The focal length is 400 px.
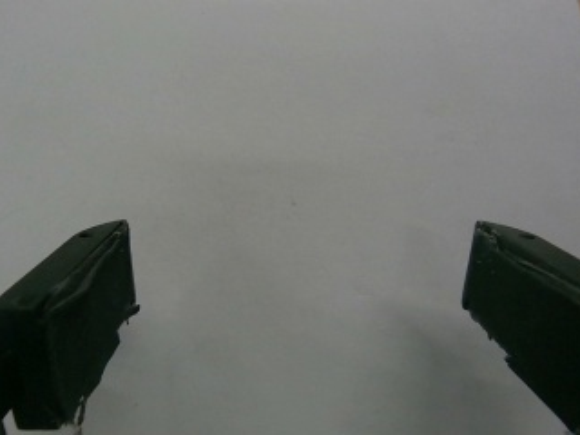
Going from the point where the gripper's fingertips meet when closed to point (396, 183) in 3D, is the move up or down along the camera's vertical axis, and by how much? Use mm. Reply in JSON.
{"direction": "up", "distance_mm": 19}

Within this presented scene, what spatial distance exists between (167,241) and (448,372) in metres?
0.095

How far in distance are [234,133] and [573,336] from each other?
0.130 metres

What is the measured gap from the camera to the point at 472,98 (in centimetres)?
18.0

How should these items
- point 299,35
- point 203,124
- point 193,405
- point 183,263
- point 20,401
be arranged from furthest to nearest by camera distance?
1. point 299,35
2. point 203,124
3. point 183,263
4. point 193,405
5. point 20,401

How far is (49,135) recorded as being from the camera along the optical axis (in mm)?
159

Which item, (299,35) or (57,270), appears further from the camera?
(299,35)

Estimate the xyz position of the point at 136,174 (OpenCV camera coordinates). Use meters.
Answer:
(-0.059, -0.016, 0.148)

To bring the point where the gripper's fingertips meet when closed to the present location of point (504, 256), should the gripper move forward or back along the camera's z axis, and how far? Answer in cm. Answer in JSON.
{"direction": "back", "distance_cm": 3.1}

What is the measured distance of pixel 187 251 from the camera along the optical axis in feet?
0.429

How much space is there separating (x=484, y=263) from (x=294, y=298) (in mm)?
56

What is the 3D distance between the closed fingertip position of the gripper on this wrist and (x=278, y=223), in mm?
27

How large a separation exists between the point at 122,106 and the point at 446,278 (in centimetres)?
14.8

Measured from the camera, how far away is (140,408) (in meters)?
0.103

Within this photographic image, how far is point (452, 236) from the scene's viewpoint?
0.456ft

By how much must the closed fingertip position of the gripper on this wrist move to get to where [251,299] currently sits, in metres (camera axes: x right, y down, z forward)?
(-0.014, 0.019, 0.010)

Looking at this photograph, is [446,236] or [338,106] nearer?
[446,236]

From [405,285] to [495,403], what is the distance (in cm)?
3.9

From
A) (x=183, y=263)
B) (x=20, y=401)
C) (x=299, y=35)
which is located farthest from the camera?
(x=299, y=35)

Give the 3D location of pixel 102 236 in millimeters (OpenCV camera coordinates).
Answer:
(-39, 4, 80)

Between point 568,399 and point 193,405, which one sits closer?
point 568,399

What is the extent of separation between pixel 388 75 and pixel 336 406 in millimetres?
147

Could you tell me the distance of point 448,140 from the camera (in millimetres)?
164

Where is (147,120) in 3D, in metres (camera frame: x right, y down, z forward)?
(-0.061, -0.042, 0.166)

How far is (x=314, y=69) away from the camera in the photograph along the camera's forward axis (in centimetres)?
18.9

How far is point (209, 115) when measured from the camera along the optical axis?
0.169 m

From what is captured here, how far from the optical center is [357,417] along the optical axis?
0.106 meters
